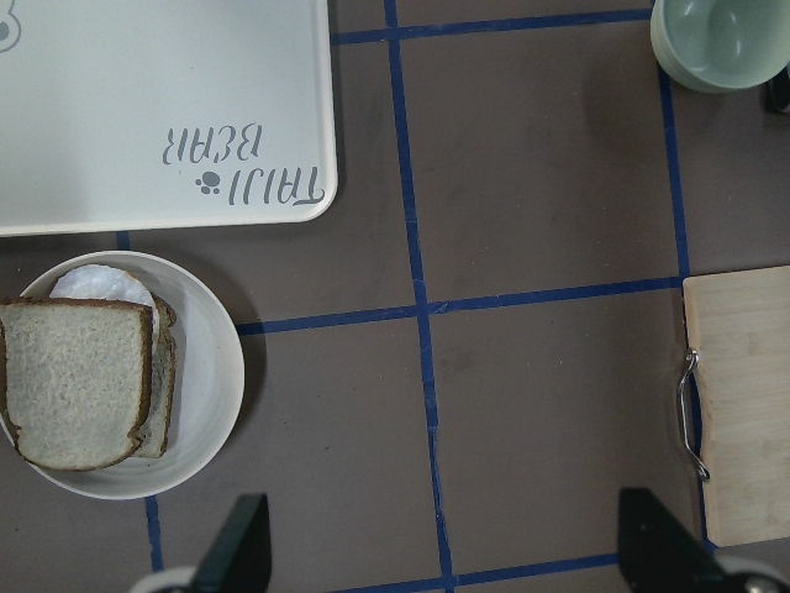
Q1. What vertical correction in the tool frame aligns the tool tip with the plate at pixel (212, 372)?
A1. 0.042 m down.

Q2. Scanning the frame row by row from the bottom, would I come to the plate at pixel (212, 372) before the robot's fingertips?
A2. No.

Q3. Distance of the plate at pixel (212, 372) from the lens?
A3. 0.483 m.

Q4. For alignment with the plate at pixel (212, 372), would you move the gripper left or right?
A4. Left.

